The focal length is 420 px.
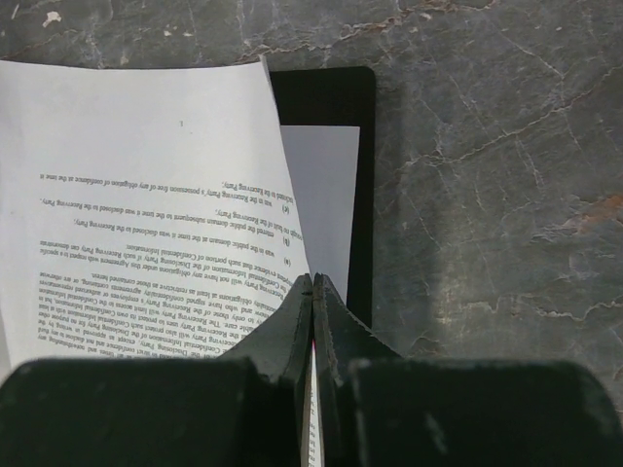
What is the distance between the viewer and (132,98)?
20.5 centimetres

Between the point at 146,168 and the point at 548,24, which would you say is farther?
the point at 146,168

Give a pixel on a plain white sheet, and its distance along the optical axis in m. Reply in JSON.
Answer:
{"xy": [320, 195], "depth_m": 0.188}

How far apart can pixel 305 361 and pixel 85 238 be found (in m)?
0.183

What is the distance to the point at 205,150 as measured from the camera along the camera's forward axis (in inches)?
7.74

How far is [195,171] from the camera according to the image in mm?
199

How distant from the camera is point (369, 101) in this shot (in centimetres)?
18.1

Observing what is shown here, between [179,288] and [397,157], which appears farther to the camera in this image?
[179,288]

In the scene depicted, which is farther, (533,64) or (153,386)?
(533,64)

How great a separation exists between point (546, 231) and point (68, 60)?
0.787ft

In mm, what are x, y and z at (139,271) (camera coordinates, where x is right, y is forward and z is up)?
(-86, 210, -19)

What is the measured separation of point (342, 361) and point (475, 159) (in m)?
0.131

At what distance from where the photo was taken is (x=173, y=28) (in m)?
0.199

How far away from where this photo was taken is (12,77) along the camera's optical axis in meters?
0.220

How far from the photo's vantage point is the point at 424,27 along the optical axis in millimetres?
175

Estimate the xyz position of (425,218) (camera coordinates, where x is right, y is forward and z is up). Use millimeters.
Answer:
(50, 182, 7)

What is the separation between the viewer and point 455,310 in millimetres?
183

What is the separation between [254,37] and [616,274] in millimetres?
185
